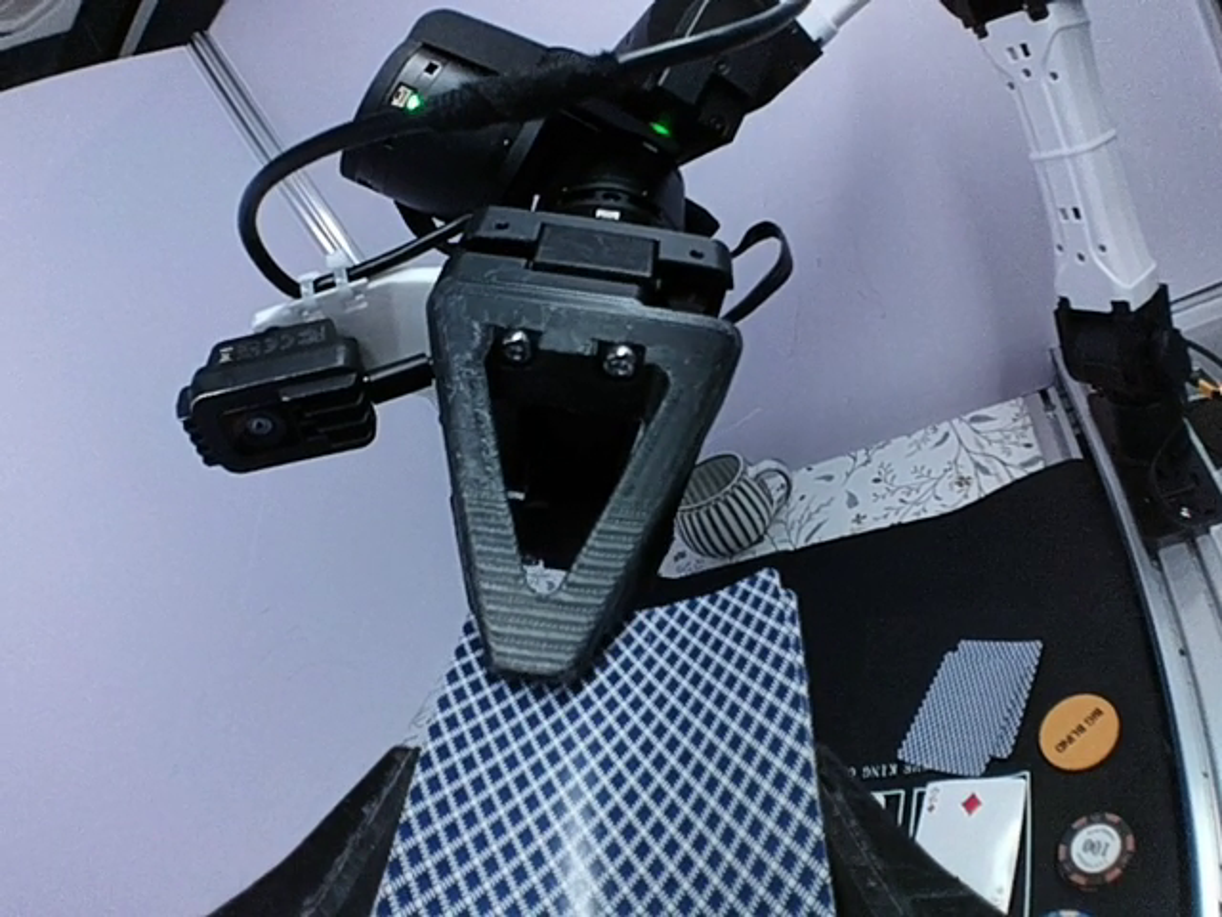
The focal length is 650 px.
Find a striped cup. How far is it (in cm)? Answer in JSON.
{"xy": [728, 511], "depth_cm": 60.6}
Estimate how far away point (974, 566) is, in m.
0.43
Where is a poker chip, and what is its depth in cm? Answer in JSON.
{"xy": [1096, 849], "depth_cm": 21.4}
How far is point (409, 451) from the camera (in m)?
0.85
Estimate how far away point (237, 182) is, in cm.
73.1
